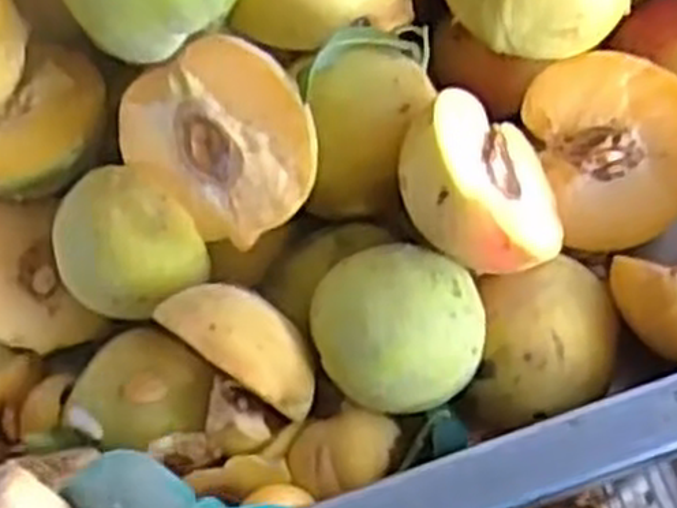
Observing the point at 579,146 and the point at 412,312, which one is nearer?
the point at 412,312

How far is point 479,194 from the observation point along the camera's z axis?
0.32 m

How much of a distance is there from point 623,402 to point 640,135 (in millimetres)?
102

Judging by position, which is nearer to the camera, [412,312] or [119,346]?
[412,312]

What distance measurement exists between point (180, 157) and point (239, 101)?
0.03m

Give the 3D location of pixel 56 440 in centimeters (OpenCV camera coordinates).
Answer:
(-9.3, 6.2, 35.5)

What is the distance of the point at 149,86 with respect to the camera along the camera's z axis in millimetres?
342

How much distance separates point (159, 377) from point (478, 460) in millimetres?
109

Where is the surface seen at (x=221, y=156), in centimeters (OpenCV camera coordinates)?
(-3.7, -3.1, 34.1)

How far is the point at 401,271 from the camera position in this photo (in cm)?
33.1

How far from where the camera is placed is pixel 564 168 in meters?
0.37

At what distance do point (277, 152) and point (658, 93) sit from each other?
13.6 centimetres

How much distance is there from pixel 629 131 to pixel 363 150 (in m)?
0.09

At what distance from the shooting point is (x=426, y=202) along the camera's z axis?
0.33m

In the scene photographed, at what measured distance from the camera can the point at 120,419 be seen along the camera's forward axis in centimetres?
34.7

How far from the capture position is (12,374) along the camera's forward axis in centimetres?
37.4

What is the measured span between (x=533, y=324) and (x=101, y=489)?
151mm

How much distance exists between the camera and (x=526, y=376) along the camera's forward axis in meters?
0.34

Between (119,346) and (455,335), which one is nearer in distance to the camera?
(455,335)

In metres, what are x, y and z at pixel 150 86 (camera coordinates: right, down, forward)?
(-0.060, -0.053, 0.341)

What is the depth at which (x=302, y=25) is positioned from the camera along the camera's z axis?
0.35 metres
